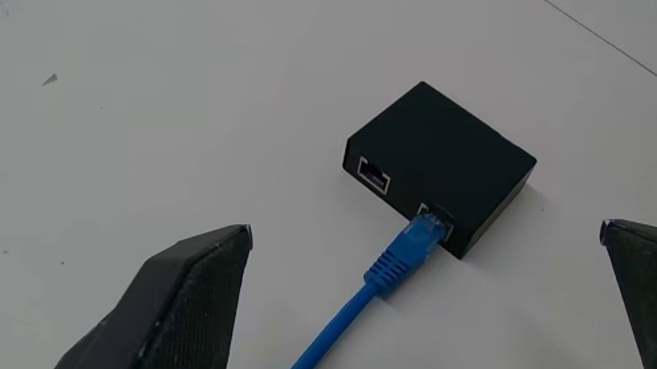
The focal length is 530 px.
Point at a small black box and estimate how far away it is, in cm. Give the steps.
Location: (425, 153)
Edges: (377, 115), (501, 211)
Size in pixels = sqrt((501 - 377)^2 + (211 - 115)^2) = 157 px
True size: about 5.6 cm
Depth = focal length * true size / size in pixels = 530 * 5.6 / 157 = 18.9 cm
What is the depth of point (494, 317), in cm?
16.8
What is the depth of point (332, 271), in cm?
17.0
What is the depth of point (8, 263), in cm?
15.3
